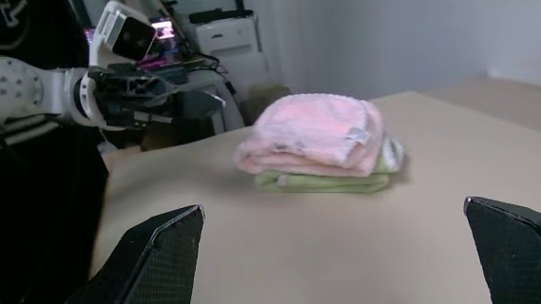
Measured along its longest side, the towel at pixel (311, 135) is about 159 mm.
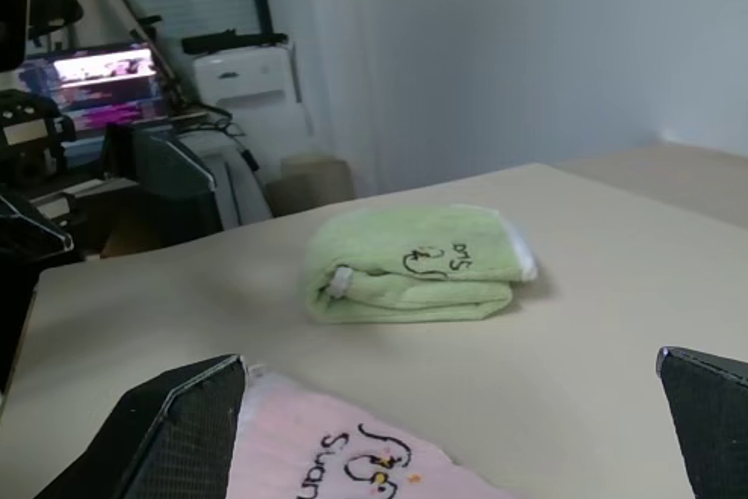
Measured along its longest side, the green towel is about 166 mm.
